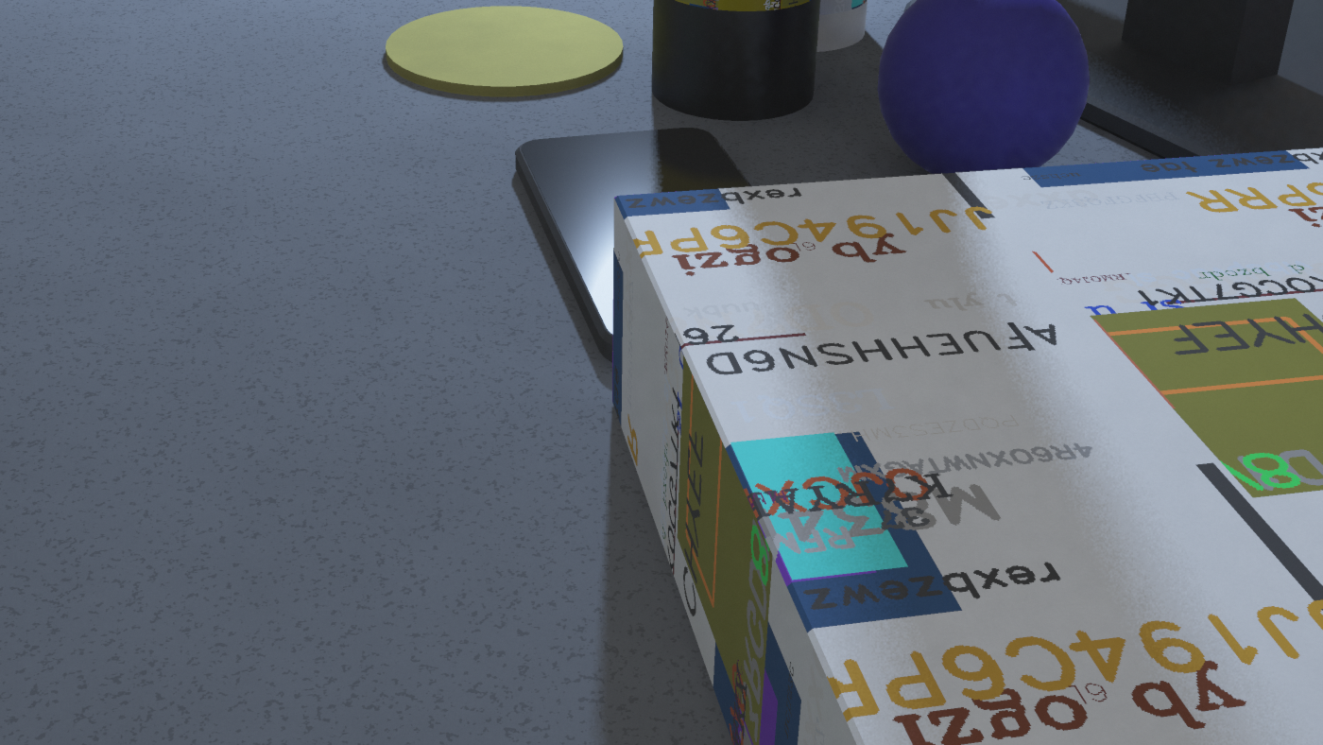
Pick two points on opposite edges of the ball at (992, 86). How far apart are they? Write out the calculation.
Real size ≈ 6.4 cm
Opposite edges: (878, 86), (1088, 86)
Size in pixels = 1088 - 878 = 210 px
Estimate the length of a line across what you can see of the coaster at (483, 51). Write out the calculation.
Real size ≈ 9.0 cm
Opposite edges: (386, 51), (622, 51)
Size in pixels = 622 - 386 = 236 px
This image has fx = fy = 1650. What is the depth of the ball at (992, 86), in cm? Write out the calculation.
Depth = focal length × real size / size in pixels = 1650 × 6.4 / 210 = 50.3 cm
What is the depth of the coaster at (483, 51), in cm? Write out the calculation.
Depth = focal length × real size / size in pixels = 1650 × 9.0 / 236 = 62.9 cm
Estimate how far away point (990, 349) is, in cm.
33.0
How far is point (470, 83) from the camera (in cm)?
59.9
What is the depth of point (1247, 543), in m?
0.275
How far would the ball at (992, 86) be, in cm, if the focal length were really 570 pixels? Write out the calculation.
Depth = focal length × real size / size in pixels = 570 × 6.4 / 210 = 17.4 cm
